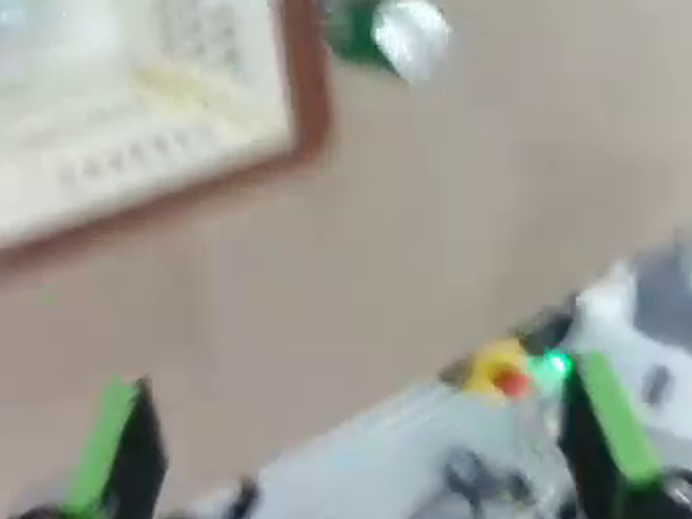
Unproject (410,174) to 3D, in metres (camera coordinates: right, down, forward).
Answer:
(0.054, -0.071, 0.612)

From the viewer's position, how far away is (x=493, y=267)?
71.9 cm

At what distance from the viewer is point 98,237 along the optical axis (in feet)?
0.84

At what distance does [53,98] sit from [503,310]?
50.0 cm

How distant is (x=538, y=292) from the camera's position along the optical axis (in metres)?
0.78

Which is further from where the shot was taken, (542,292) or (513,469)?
(513,469)

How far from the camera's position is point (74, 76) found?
420 mm

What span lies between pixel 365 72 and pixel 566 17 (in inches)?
9.67

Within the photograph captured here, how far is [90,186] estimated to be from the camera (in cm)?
28.4

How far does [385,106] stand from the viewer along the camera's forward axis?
57.3 centimetres

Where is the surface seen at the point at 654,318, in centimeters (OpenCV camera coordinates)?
(128.9, 26.6, 291.1)

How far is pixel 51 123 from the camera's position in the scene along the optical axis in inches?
16.31

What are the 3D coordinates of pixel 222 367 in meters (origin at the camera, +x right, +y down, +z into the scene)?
(-0.095, 0.085, 0.567)

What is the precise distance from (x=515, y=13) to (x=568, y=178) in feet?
0.65

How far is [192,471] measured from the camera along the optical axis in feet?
1.91

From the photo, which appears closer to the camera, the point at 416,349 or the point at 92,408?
the point at 92,408

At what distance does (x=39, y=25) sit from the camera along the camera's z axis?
15.60 inches

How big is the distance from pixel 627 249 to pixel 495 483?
409 millimetres

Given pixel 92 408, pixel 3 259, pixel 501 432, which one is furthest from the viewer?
pixel 501 432

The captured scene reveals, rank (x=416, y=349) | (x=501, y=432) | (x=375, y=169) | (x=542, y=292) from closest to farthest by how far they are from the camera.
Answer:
(x=375, y=169) < (x=416, y=349) < (x=542, y=292) < (x=501, y=432)

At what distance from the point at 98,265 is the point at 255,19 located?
0.836 ft

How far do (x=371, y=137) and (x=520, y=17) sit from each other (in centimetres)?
19.0
